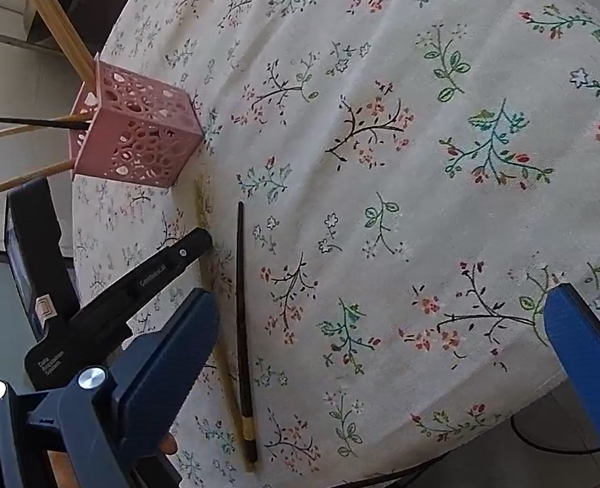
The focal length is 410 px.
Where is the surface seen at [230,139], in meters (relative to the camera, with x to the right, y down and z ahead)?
(-0.054, -0.077, 0.300)

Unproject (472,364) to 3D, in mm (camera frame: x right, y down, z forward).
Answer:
(80, 61, 177)

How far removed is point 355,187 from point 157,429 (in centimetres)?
17.6

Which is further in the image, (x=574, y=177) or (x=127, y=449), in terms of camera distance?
(x=574, y=177)

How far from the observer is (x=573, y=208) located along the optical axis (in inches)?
5.76

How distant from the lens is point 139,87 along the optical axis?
0.309 metres

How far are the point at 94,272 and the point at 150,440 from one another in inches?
19.37

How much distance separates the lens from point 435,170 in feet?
0.633

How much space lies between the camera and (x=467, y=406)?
18.0cm

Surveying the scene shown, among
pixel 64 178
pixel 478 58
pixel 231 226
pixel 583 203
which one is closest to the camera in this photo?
pixel 583 203

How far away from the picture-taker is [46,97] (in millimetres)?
891

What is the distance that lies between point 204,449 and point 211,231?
19.9cm

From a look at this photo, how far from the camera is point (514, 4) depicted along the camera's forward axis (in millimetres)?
158

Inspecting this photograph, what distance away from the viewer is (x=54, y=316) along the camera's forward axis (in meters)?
0.186

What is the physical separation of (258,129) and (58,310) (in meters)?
0.183

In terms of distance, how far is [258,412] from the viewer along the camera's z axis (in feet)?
0.924

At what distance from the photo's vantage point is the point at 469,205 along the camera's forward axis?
180 millimetres

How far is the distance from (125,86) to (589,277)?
340 millimetres

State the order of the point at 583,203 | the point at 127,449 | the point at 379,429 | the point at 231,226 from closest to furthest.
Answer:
1. the point at 127,449
2. the point at 583,203
3. the point at 379,429
4. the point at 231,226

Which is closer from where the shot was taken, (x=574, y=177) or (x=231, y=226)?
(x=574, y=177)

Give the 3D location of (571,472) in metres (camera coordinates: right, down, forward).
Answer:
(0.295, 0.292, 0.346)

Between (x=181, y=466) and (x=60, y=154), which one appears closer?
(x=181, y=466)

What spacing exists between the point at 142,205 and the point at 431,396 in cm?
33.4
